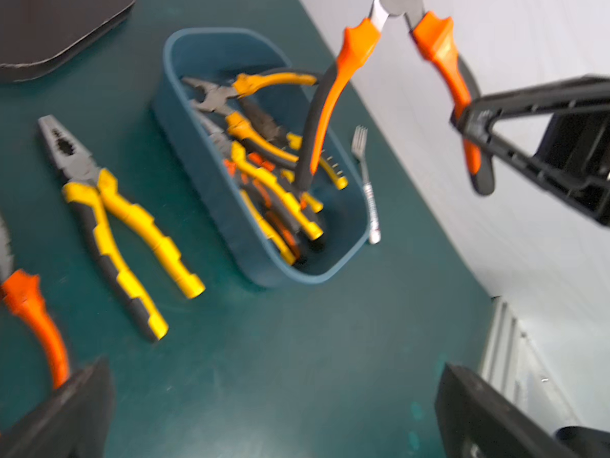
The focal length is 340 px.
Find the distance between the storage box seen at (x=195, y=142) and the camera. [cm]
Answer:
28.3 centimetres
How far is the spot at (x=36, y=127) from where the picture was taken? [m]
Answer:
0.240 metres
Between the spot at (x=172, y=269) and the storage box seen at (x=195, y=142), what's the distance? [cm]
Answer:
10.0 centimetres
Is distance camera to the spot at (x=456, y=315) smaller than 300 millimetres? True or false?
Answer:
False
